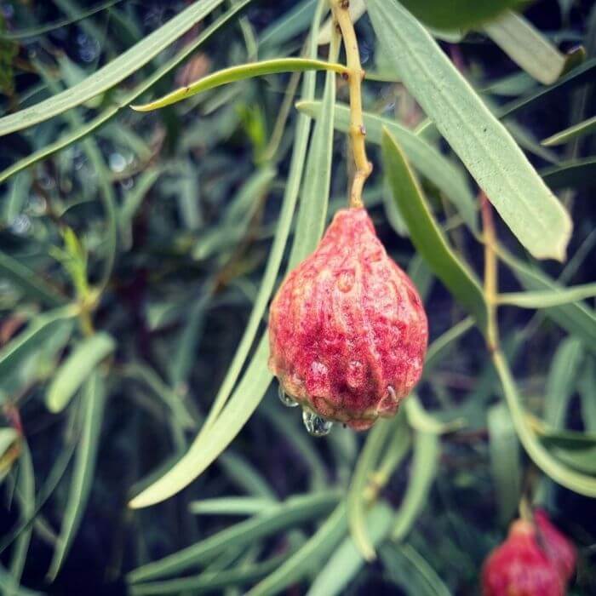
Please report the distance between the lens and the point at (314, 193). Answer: That's 13.7 centimetres.
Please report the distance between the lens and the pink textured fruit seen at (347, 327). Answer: That's 12.0 centimetres.
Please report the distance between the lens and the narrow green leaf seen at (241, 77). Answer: That's 11.6 centimetres.
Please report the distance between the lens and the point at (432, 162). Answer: That's 15.4 centimetres.
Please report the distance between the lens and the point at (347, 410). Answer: That's 12.1 centimetres.
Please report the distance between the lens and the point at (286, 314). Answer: That's 12.3 centimetres.
